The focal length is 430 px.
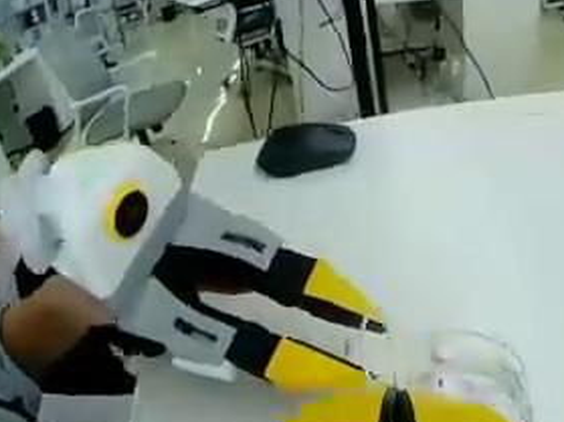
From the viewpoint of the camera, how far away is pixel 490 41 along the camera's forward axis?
68.07 inches

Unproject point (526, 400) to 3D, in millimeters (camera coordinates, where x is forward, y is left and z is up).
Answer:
(183, -123, -104)

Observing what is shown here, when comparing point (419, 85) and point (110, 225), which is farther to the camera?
point (419, 85)

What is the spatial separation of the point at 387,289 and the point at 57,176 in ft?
0.698

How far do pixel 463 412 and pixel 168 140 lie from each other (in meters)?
2.691

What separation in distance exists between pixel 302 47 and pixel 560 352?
176.2cm

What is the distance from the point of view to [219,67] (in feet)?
12.243

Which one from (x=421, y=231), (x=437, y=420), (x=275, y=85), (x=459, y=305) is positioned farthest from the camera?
(x=275, y=85)

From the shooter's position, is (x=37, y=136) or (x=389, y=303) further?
(x=37, y=136)

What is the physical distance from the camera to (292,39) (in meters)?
1.763

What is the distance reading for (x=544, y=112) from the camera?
0.414 metres

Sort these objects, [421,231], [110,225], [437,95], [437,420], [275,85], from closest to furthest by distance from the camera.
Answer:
[437,420] < [110,225] < [421,231] < [437,95] < [275,85]

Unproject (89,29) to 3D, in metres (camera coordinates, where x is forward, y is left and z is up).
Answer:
(3.918, 2.145, 1.837)

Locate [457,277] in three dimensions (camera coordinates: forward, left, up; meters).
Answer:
(0.267, -0.116, -0.046)

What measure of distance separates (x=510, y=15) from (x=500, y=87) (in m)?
0.379

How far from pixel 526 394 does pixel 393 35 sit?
247.6 cm

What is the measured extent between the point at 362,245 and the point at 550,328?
0.497 ft

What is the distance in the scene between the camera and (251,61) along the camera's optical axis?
3.267m

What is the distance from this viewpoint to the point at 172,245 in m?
0.230

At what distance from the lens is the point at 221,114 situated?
2.763 meters

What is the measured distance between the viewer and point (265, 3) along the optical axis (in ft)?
8.426

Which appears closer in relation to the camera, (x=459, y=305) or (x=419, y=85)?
(x=459, y=305)

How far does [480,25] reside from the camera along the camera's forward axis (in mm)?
1700
